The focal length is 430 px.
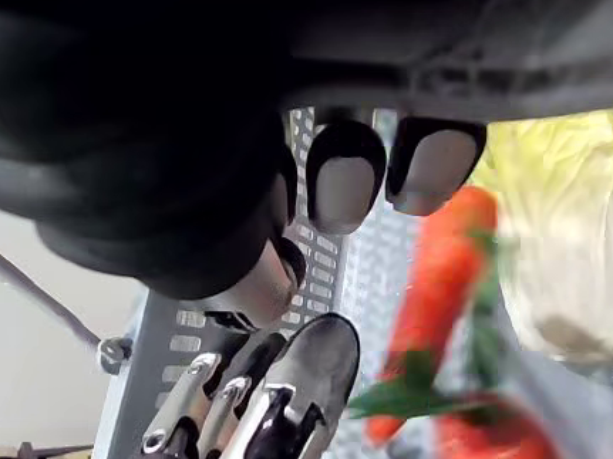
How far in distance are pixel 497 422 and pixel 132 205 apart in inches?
8.14

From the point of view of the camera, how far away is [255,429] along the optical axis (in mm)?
93

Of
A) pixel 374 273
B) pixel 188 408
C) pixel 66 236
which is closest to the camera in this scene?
pixel 66 236

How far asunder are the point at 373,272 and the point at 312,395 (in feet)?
0.777

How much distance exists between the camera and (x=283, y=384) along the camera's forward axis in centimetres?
10.2

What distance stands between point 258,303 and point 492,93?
2.42 inches

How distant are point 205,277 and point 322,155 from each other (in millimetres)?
38

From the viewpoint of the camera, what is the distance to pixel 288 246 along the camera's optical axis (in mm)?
102

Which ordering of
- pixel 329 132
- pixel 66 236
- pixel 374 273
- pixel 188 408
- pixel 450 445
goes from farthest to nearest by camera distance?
1. pixel 374 273
2. pixel 450 445
3. pixel 188 408
4. pixel 329 132
5. pixel 66 236

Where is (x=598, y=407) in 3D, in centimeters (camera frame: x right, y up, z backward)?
(13.9, -8.5, -22.0)

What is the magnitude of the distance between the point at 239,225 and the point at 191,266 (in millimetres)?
11

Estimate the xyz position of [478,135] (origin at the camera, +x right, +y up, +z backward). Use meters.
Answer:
(0.036, 0.020, -0.096)

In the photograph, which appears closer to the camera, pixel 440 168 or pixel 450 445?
pixel 440 168

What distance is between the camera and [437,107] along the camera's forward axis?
70 millimetres

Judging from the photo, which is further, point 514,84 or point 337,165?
point 337,165

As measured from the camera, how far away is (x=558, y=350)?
0.224 metres

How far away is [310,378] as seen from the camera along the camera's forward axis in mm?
105

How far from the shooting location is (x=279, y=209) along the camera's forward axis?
0.266 ft

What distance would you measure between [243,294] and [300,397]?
2.9 centimetres

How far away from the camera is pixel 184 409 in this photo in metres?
0.143

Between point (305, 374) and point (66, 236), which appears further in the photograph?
point (305, 374)

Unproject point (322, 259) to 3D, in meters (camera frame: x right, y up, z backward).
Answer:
(0.011, -0.021, -0.304)

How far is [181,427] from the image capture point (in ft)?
0.442
